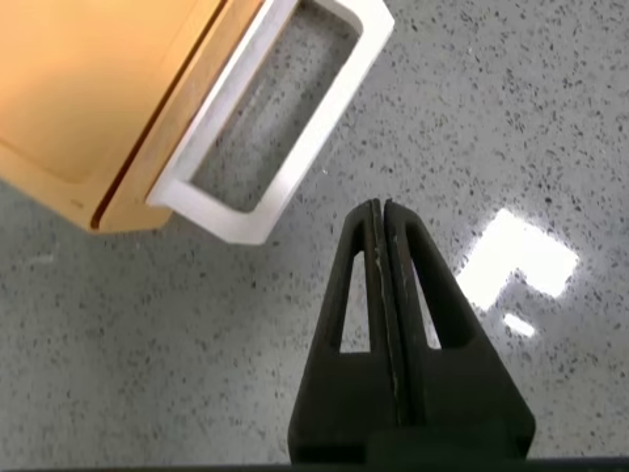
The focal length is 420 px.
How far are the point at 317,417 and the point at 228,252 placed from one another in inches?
8.03

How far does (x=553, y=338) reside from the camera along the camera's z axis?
25.1 centimetres

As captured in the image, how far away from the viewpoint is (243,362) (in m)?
0.263

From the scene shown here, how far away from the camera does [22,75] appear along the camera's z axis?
0.623 feet

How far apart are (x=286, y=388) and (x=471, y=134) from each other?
192 mm

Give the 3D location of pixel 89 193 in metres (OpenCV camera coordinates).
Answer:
(-0.093, -0.018, 0.183)

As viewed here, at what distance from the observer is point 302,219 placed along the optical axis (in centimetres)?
25.7

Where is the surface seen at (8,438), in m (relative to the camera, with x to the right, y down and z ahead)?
(-0.187, 0.124, 0.273)

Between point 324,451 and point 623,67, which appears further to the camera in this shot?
point 623,67

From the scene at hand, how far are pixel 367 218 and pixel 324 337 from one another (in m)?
0.041

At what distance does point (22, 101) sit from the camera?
0.190 m

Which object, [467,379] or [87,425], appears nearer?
[467,379]

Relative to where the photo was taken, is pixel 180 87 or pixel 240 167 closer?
pixel 180 87

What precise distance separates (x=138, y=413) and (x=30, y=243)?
12.2 cm

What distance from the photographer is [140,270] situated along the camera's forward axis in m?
0.264

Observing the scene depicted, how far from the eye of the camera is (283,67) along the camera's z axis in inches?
10.05

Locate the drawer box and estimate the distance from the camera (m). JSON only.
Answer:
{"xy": [53, 91], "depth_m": 0.189}

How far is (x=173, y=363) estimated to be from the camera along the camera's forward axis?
0.870 feet
